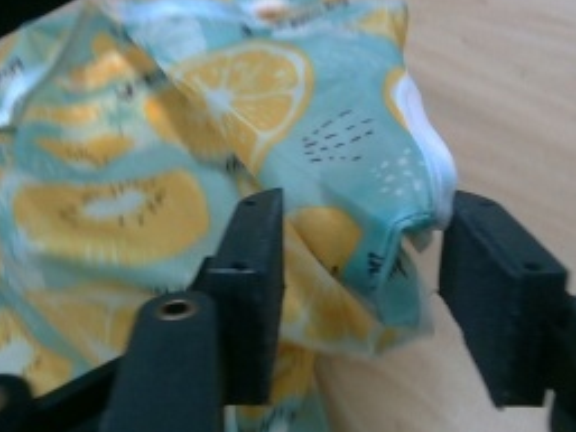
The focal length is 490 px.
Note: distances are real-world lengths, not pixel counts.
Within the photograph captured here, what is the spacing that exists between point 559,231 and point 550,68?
129 mm

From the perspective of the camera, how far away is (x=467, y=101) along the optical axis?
291 millimetres

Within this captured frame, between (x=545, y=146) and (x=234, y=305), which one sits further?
(x=545, y=146)

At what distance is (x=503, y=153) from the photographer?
0.26 metres

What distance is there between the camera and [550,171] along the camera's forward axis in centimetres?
24.1

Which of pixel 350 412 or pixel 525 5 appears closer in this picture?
pixel 350 412

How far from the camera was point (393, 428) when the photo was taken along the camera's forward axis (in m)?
0.19

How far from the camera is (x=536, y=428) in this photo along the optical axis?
172 mm

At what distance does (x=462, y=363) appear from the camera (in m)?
0.19

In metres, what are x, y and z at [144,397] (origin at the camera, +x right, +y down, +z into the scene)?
(-0.015, 0.020, 0.054)

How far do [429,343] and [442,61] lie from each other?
20.5 cm

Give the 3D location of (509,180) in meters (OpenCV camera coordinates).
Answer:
(0.115, -0.019, 0.245)

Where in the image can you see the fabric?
(352, 231)

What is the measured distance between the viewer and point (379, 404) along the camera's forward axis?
193 mm

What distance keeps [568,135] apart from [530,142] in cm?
2.0

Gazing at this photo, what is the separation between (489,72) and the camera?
0.30m

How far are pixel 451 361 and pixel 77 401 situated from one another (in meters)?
0.17

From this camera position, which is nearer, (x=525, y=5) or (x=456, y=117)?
(x=456, y=117)
